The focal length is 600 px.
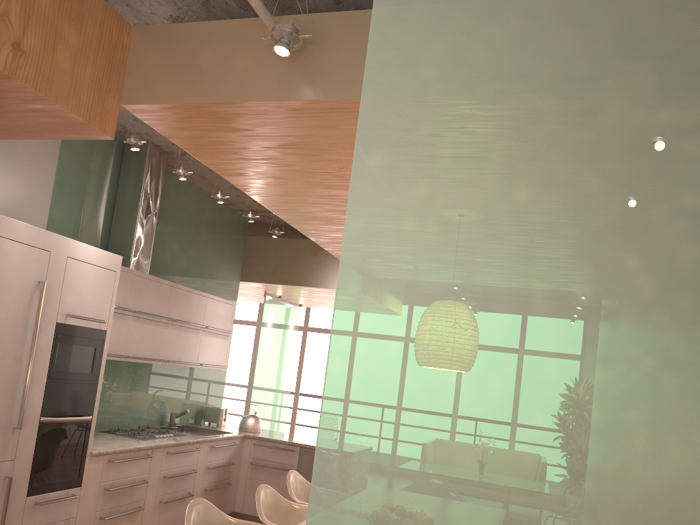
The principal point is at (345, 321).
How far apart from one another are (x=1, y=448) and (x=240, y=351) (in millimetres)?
8734

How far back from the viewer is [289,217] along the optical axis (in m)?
4.67

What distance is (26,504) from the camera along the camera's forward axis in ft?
12.1

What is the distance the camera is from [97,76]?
9.02ft

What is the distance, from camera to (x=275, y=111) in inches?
108

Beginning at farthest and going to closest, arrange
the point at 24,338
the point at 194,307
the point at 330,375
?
the point at 194,307 → the point at 24,338 → the point at 330,375

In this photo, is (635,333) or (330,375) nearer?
(635,333)

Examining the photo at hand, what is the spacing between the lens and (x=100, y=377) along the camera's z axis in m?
4.19

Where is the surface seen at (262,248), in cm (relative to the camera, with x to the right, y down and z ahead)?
(-101, -89, 737)

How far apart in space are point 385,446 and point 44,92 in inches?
85.4

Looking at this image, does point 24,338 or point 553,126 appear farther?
point 24,338

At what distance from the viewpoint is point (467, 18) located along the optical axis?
1.31 metres

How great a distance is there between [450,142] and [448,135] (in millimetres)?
18

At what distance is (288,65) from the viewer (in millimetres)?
2650

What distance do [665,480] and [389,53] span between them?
41.1 inches

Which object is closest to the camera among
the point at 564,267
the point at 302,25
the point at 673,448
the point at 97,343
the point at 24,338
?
the point at 673,448

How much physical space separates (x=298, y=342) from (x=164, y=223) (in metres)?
6.19

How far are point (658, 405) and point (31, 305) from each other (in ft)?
11.4

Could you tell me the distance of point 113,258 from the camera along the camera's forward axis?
4.21 metres

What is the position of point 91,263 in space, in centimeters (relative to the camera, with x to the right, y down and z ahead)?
(-169, -38, 401)

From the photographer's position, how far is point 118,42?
2.86m

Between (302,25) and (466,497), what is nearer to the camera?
(466,497)

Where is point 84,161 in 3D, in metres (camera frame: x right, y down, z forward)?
(-2.08, -1.27, 4.81)
